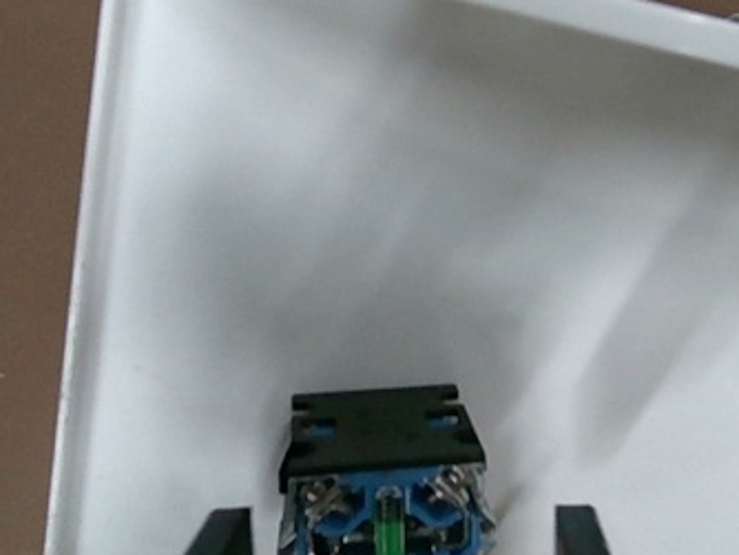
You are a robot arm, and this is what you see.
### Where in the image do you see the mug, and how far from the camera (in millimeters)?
Not visible.

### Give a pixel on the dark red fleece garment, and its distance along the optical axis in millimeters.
Dark red fleece garment not visible.

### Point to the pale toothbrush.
No pale toothbrush visible.

